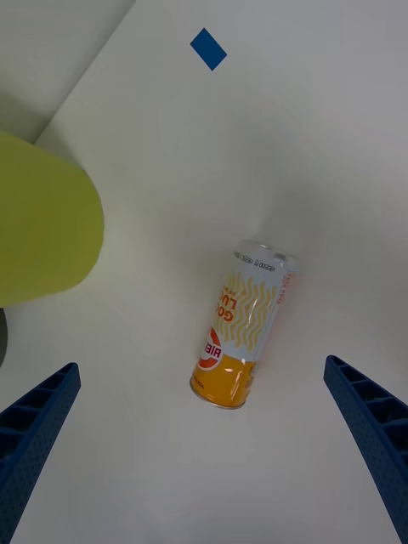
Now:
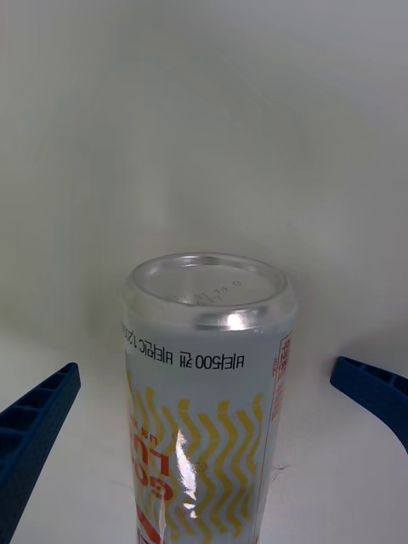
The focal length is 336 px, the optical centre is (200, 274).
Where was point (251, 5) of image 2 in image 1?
[312, 165]
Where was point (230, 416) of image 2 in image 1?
[264, 289]
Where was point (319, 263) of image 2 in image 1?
[314, 263]
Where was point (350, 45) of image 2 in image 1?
[342, 187]
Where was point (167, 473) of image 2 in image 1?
[233, 308]
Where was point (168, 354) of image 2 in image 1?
[251, 260]
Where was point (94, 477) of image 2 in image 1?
[173, 351]
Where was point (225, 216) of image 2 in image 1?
[282, 234]
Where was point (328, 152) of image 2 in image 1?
[327, 220]
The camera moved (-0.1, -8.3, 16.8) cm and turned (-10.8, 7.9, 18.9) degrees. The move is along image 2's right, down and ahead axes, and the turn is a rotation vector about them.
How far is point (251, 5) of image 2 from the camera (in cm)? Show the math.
Same point in image 1: (312, 165)
Lens distortion: too large to triangulate
Estimated depth ≈ 9.7 cm
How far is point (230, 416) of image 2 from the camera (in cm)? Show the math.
Same point in image 1: (264, 289)
Lens distortion: small
With the camera's turn undone = (264, 289) rotated by (10.8, -7.9, -18.9) degrees = (209, 213)
Shift in y = 213 − 416 = -203 px
Pixels from centre = 213 − 274 = -61 px
Depth = (focal length × move down − pixels from centre × move ahead) / shift = (336 × (-8.3) − (-61) × 16.8) / (-203) = (-2788.8 − (-1024.8)) / (-203) = -1764 / (-203) = 8.7 cm
